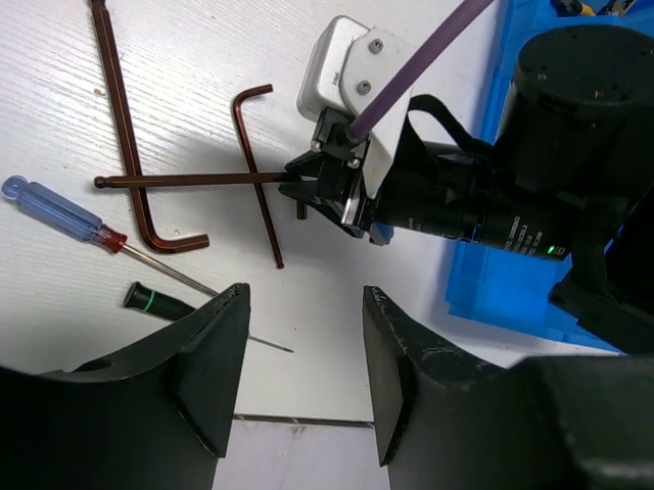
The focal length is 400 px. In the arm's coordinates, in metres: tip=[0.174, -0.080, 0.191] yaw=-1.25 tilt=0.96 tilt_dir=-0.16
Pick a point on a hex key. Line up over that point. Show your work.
Hex key: at (161, 245)
Going straight down, the gripper lands at: (181, 256)
Gap right in the picture ≈ -0.015 m
Gap up in the picture ≈ 0.009 m
Picture right, in the arm's axes = (cos(yaw), sin(yaw)) = (cos(-1.25), sin(-1.25)) = (0.315, -0.949)
Picture up, in the arm's axes = (-sin(yaw), cos(yaw)) = (0.949, 0.315)
Move = gap right * picture right + gap up * picture up = -0.015 * (0.315, -0.949) + 0.009 * (0.949, 0.315) = (0.004, 0.017) m
Target = tip + move = (0.174, -0.080) + (0.004, 0.017) = (0.178, -0.063) m
Length of the move = sqrt(0.004^2 + 0.017^2) = 0.017 m
Lined up before the move (within 0.02 m)? 0.017 < 0.02, so yes
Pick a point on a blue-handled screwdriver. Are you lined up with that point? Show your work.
Blue-handled screwdriver: at (35, 199)
Going straight down, the gripper lands at: (181, 256)
Gap right in the picture ≈ -0.089 m
Gap up in the picture ≈ 0.040 m
Picture right, in the arm's axes = (cos(yaw), sin(yaw)) = (cos(-1.25), sin(-1.25)) = (0.315, -0.949)
Picture up, in the arm's axes = (-sin(yaw), cos(yaw)) = (0.949, 0.315)
Move = gap right * picture right + gap up * picture up = -0.089 * (0.315, -0.949) + 0.040 * (0.949, 0.315) = (0.010, 0.097) m
Target = tip + move = (0.174, -0.080) + (0.010, 0.097) = (0.184, 0.017) m
Length of the move = sqrt(0.010^2 + 0.097^2) = 0.098 m
Lined up (within 0.02 m)? 0.098 >= 0.02, so no
